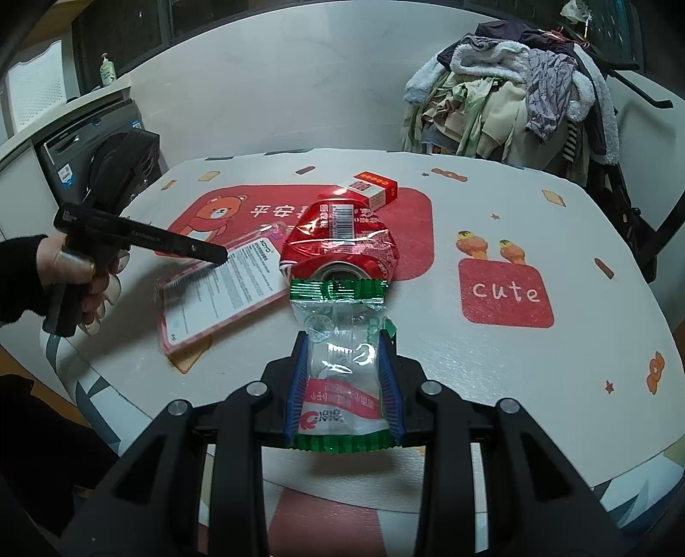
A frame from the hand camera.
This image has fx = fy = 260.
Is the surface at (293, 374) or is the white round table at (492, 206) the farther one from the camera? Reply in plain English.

The white round table at (492, 206) is the more distant one.

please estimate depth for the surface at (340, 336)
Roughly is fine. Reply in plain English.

It's roughly 117 mm from the lens.

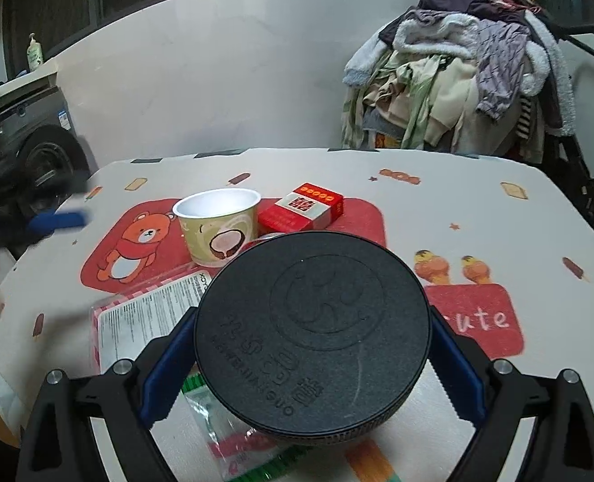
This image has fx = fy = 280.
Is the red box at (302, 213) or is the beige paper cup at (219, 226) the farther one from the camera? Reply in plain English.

The red box is the more distant one.

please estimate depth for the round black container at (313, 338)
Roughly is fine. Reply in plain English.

It's roughly 87 mm from the lens.

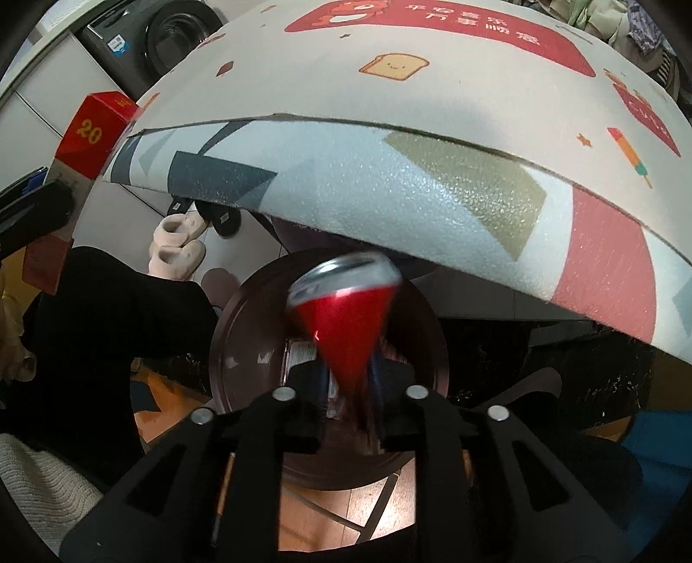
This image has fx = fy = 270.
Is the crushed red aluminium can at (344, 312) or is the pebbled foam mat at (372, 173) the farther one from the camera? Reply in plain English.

The pebbled foam mat is the more distant one.

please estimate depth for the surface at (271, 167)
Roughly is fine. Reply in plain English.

It's roughly 139 mm from the lens.

